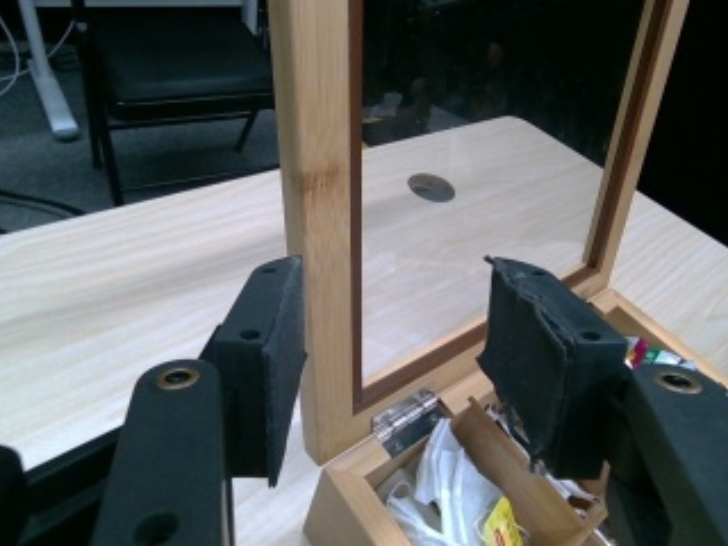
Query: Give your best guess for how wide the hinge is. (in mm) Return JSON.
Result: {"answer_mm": 17}
